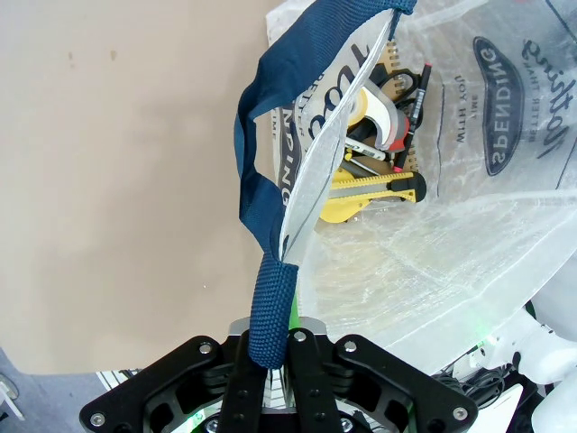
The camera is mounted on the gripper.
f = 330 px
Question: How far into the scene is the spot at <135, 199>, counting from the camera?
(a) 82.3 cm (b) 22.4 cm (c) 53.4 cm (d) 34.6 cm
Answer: d

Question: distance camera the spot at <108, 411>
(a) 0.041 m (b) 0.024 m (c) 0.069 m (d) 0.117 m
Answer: c

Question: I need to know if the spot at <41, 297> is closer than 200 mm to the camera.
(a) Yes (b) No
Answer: b

